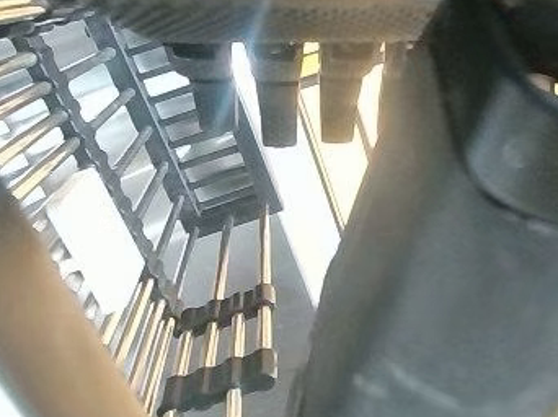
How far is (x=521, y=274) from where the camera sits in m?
0.051

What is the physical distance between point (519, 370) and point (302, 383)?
36 millimetres

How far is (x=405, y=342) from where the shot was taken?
0.061m

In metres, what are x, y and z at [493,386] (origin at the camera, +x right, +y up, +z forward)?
(0.026, -0.022, 0.060)

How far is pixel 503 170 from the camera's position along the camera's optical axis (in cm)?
4.6

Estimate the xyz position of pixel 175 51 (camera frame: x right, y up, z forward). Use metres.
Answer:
(-0.023, 0.035, 0.110)

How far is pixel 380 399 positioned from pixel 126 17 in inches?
2.61

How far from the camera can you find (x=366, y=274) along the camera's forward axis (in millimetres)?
64

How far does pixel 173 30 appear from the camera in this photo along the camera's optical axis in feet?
0.266

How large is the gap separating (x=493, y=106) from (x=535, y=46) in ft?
0.044

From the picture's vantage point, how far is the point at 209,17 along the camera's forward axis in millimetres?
75

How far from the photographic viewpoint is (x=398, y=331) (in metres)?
0.061

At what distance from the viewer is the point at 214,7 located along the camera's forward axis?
0.071m

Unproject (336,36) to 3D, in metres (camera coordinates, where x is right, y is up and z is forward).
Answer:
(0.010, 0.029, 0.081)

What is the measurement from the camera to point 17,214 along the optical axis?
0.359 ft

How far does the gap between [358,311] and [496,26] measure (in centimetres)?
3.9

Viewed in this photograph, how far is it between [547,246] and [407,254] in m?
0.015
